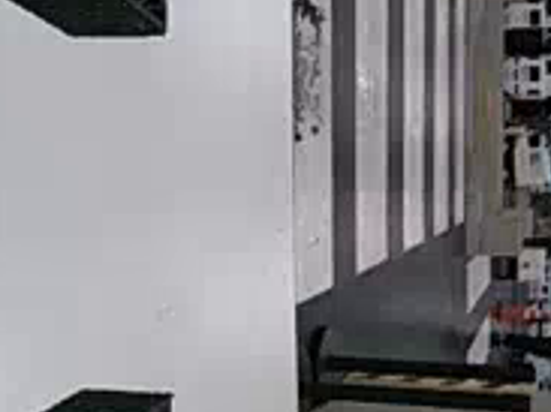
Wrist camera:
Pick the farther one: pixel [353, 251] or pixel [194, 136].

pixel [353, 251]

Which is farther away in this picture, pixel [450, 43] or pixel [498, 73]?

pixel [498, 73]

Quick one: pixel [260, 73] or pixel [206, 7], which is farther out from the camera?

pixel [260, 73]

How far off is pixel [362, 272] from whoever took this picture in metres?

3.28

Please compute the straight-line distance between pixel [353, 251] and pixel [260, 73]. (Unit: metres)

2.62

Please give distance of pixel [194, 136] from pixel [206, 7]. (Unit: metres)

0.09

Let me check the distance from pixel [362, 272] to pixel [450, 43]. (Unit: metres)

2.81

